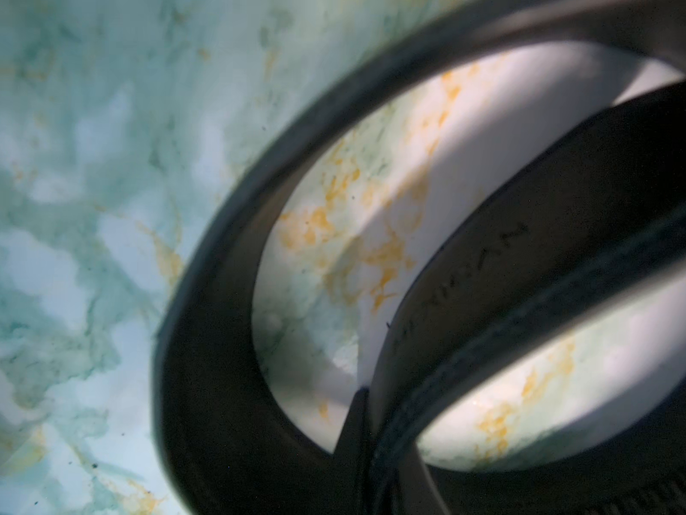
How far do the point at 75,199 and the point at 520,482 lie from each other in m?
0.16

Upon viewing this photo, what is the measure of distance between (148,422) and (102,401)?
18 millimetres

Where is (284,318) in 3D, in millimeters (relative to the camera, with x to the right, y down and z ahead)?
(-16, 16, 86)

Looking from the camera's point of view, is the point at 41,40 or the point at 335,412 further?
the point at 335,412

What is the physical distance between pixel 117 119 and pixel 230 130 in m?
0.03

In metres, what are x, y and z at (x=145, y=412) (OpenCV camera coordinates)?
(-0.075, 0.056, 0.122)

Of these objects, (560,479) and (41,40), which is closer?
(41,40)

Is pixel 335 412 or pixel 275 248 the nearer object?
pixel 275 248

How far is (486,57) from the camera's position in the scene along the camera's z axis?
4.9cm

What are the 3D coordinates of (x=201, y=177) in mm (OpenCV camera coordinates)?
(-33, -18, 70)

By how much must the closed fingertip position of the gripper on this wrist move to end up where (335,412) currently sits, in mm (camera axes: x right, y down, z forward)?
(-11, 5, 6)

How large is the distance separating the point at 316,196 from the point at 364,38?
0.03 m

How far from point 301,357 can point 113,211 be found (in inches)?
2.47

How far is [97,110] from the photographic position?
0.222 ft

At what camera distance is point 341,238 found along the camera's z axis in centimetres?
7.1

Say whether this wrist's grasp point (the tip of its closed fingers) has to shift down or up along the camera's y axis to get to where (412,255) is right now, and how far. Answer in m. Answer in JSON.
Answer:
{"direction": "up", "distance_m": 0.046}

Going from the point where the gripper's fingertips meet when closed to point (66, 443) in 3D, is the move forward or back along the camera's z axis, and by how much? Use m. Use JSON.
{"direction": "forward", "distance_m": 0.045}

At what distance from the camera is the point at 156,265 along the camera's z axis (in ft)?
0.28

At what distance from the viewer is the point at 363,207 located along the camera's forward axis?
2.61 inches

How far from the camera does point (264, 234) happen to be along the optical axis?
0.244 ft

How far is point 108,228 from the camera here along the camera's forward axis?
0.08 m

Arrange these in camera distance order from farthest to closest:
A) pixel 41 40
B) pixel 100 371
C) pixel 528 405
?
1. pixel 100 371
2. pixel 528 405
3. pixel 41 40

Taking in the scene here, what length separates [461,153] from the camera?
0.188 feet

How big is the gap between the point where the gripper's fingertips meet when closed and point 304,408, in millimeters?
24

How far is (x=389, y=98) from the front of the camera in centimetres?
5.5

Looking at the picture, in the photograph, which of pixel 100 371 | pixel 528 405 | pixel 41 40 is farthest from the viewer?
pixel 100 371
